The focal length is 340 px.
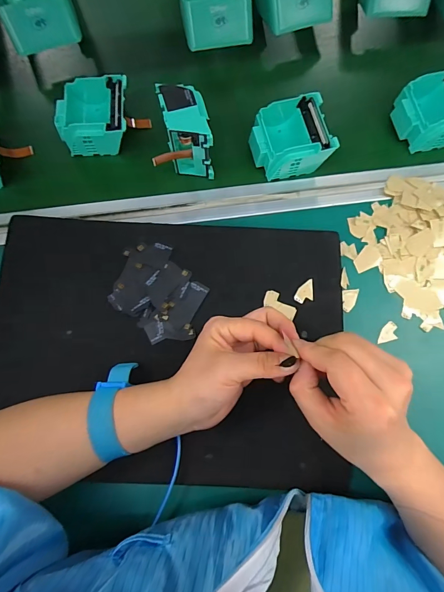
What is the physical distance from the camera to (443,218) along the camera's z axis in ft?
1.170

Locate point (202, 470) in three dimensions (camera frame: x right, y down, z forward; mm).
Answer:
(-17, 157, 306)

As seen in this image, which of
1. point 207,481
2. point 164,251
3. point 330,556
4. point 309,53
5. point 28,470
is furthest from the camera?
point 309,53

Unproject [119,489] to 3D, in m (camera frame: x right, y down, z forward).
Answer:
(-0.093, 0.176, 0.308)

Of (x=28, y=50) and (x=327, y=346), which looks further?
(x=28, y=50)

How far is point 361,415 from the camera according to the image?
0.204 metres

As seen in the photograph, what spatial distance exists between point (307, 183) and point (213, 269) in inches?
5.85

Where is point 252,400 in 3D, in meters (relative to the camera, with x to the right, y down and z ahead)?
(0.027, 0.094, 0.306)

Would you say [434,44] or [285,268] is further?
[434,44]

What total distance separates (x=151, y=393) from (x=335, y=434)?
0.139 m

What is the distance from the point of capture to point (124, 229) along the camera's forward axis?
351mm

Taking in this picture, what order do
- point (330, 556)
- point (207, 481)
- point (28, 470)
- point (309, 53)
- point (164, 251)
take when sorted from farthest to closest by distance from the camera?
point (309, 53) > point (164, 251) > point (207, 481) > point (28, 470) > point (330, 556)

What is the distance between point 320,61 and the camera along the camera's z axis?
43.2 cm

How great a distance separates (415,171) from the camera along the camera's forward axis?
0.382 metres

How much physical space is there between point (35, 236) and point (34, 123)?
157 millimetres

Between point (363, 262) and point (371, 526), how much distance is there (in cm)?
23.4

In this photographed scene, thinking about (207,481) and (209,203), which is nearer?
(207,481)

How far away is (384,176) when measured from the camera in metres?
0.379

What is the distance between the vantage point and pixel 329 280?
344mm

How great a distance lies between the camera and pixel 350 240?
0.363 meters

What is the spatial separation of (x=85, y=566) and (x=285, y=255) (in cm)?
29.9

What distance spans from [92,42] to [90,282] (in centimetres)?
32.3

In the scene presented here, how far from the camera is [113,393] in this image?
271 millimetres
